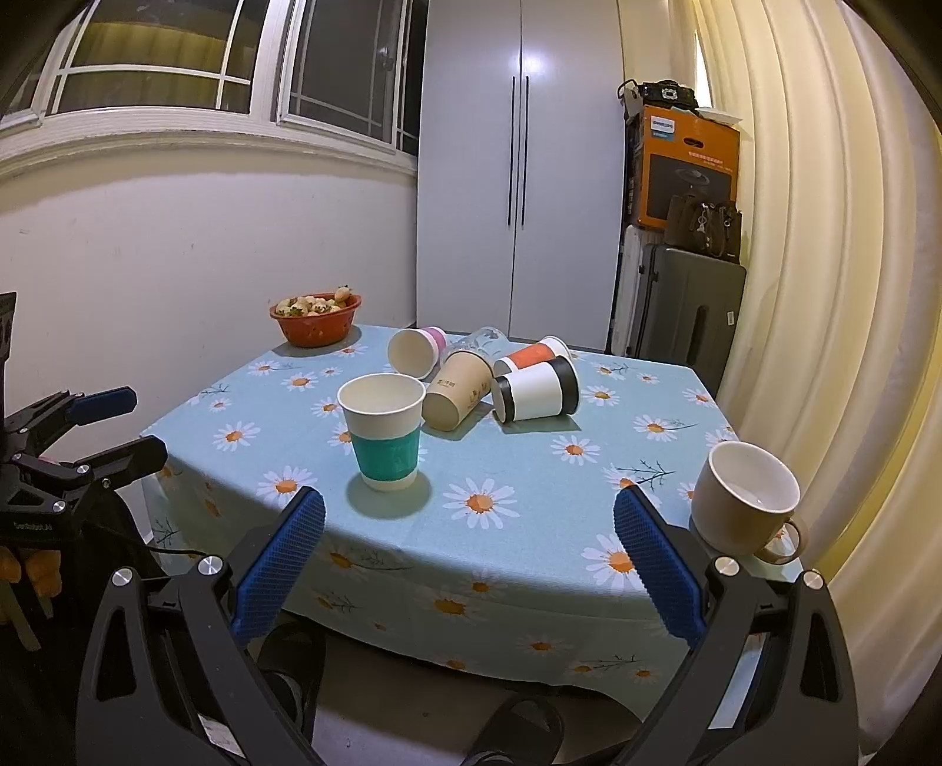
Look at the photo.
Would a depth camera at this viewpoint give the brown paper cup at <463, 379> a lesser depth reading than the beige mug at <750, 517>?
no
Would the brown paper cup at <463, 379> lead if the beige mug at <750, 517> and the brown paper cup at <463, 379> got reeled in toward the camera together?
no
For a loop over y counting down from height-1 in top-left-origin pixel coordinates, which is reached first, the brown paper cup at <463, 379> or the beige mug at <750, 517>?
the beige mug
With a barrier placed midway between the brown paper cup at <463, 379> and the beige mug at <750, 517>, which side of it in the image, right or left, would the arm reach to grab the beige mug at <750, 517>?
right
